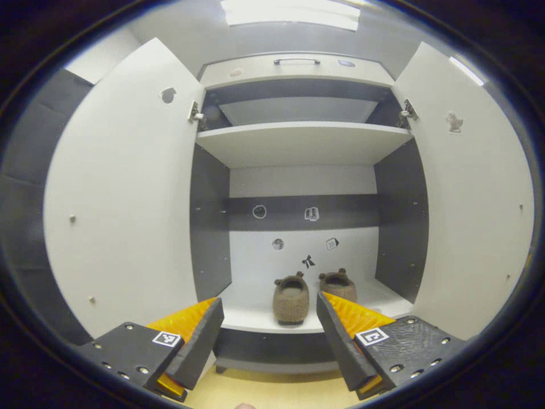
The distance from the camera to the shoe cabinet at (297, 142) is 15 inches.
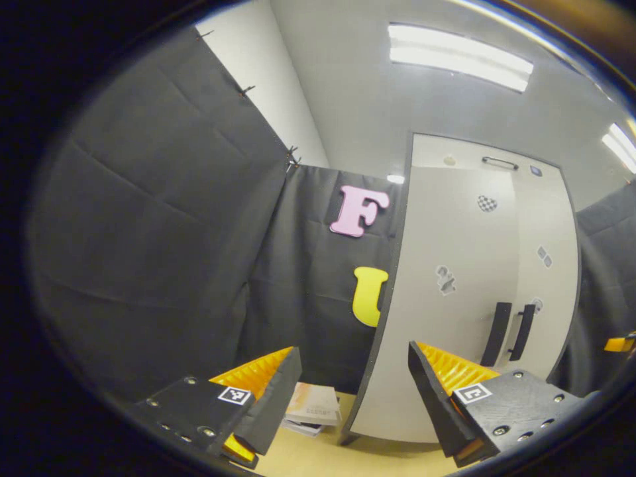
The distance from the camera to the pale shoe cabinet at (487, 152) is 16 inches.
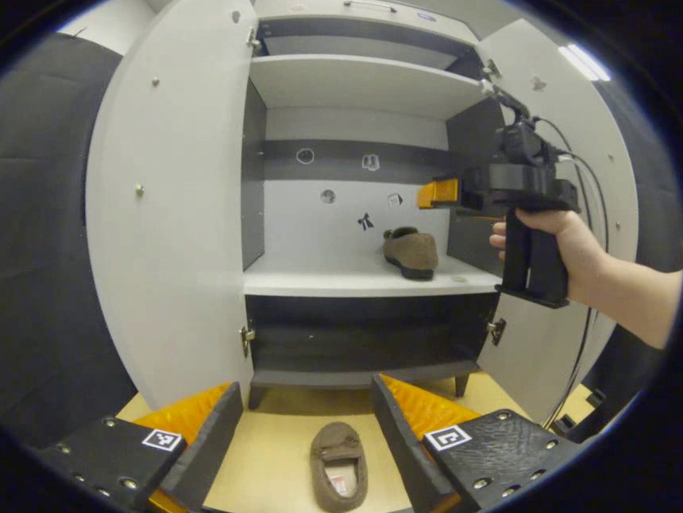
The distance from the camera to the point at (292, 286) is 15 inches.
